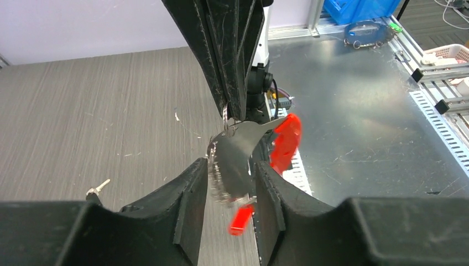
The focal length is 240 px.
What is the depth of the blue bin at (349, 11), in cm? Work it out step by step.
Physical size ≈ 22.2 cm
Edge pixels: (328, 12), (392, 12)
Size in pixels = 392 - 328 = 64 px
Depth = focal length * physical size / size in pixels = 240 * 22.2 / 64 = 83.2 cm
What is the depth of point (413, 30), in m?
2.058
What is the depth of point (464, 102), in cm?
57.4
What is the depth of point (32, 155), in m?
0.568
